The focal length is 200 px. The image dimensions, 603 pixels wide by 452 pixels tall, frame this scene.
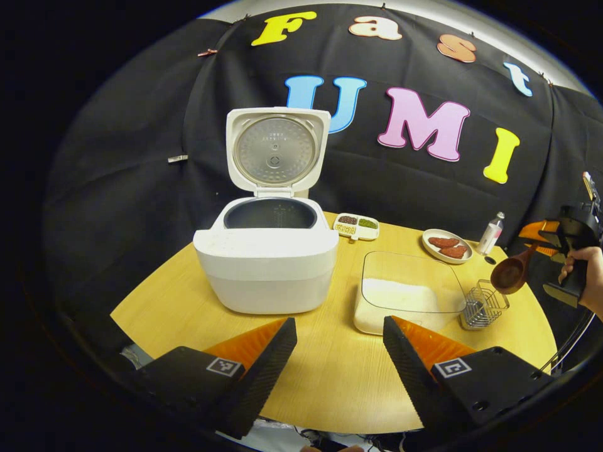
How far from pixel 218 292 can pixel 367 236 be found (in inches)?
19.04

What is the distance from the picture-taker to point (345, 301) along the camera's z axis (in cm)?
38.7

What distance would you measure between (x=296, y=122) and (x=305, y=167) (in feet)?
0.437

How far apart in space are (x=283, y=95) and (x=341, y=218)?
0.640m

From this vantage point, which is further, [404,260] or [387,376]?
[404,260]

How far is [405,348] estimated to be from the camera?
83mm

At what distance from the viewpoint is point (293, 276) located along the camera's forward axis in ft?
0.903

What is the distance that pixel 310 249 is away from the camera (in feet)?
0.865

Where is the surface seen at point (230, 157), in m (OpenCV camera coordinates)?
(-0.177, -0.186, 0.441)

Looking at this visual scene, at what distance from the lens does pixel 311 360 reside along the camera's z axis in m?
0.260

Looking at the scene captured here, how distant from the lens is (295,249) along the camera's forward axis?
263mm

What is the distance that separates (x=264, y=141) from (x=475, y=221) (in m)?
0.906

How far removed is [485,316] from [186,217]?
4.004ft

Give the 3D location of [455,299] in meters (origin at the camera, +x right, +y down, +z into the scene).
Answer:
(0.285, 0.162, 0.272)

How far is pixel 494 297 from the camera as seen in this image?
1.021 feet

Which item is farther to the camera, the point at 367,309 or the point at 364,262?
the point at 364,262

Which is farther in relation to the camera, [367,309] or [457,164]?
[457,164]

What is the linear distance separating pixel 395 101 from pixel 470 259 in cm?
72.7

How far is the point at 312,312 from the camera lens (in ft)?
1.180

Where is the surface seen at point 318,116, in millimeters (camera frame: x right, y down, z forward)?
(27, -273, 380)

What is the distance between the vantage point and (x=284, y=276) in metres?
0.274

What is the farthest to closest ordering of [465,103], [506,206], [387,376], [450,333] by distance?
[506,206] > [465,103] > [450,333] > [387,376]

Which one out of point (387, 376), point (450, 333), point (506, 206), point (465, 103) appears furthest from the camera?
point (506, 206)
